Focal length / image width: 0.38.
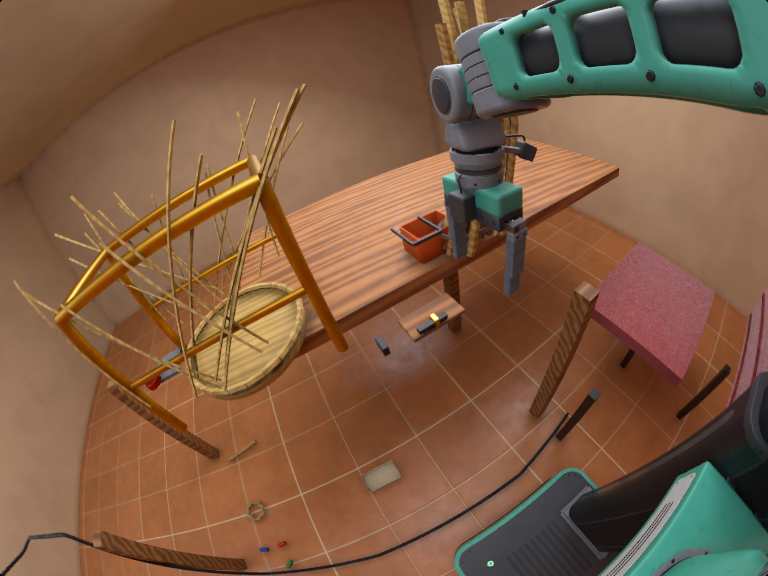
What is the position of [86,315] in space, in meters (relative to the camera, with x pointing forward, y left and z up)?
(2.100, 3.531, -0.326)

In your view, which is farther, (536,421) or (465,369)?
(465,369)

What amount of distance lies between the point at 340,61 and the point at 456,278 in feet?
9.234

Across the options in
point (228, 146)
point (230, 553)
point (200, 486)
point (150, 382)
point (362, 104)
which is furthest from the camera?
point (362, 104)

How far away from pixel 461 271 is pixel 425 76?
2.746 meters

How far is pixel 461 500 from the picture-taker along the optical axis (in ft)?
2.947

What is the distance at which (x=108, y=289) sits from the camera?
2.392 metres

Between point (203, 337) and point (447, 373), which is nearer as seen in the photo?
point (203, 337)

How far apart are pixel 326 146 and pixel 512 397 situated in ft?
9.923

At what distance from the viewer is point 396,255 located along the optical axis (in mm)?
812

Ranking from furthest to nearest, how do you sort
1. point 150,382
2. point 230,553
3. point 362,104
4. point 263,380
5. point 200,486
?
1. point 362,104
2. point 200,486
3. point 230,553
4. point 150,382
5. point 263,380

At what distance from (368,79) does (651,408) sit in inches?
148.67

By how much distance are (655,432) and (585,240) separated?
1.510m

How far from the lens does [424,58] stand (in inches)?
107.25

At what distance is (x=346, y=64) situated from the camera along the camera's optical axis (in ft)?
8.204

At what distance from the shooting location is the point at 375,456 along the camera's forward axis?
112.8cm

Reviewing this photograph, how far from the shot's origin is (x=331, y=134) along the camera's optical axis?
2.901m

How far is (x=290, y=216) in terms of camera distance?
123.8cm

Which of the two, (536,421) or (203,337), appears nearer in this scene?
(203,337)

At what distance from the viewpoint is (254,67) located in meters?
2.111

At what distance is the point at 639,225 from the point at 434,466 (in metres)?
2.247

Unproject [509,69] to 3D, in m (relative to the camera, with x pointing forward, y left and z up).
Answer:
(0.154, -0.092, 0.160)

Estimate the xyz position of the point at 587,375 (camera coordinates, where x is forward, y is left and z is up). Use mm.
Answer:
(1125, -999, -429)
